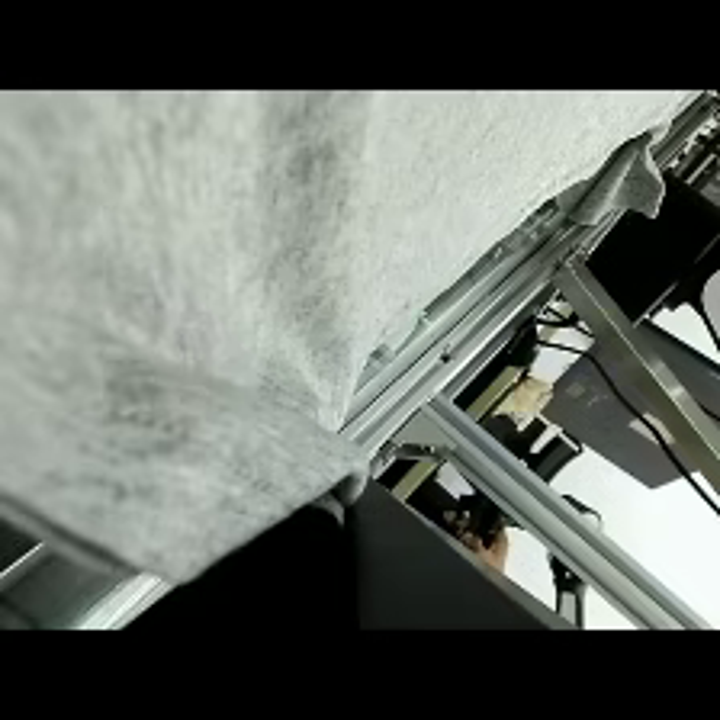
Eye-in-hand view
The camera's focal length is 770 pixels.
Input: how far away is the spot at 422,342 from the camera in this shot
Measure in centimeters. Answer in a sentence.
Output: Measured from the camera, the spot at 422,342 is 45.0 cm away.
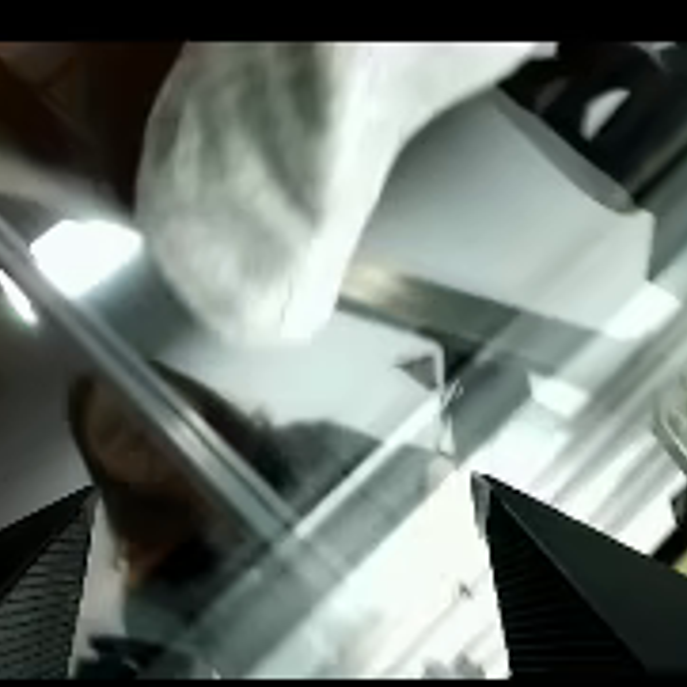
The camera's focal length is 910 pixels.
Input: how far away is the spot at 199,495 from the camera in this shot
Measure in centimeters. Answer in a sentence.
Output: Measured from the camera, the spot at 199,495 is 28.6 cm away.
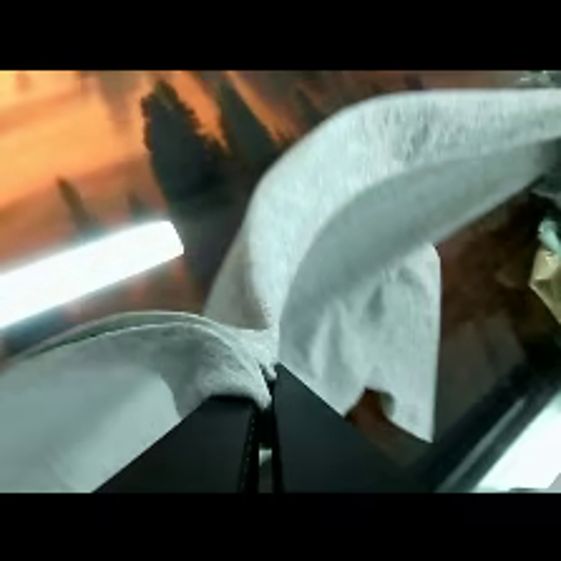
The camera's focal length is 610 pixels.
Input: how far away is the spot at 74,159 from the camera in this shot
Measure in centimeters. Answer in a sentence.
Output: Measured from the camera, the spot at 74,159 is 51.8 cm away.
